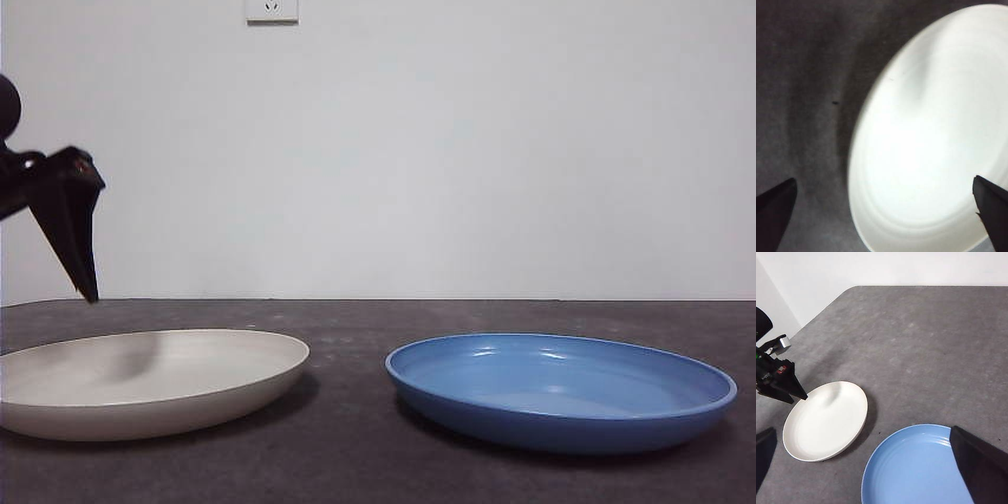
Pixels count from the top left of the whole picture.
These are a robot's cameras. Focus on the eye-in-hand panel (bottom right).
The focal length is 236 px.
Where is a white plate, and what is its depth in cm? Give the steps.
Location: (826, 421)
Opposite edges: (791, 456), (859, 387)
Span in the image = √((859 − 791)² + (456 − 387)²) = 97 px
Real span ≈ 19.7 cm
Distance from the camera = focal length × real span / span in the image = 236 × 19.7 / 97 = 47.9 cm
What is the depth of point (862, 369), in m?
0.61
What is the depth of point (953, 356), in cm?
52.9
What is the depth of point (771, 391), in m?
0.50
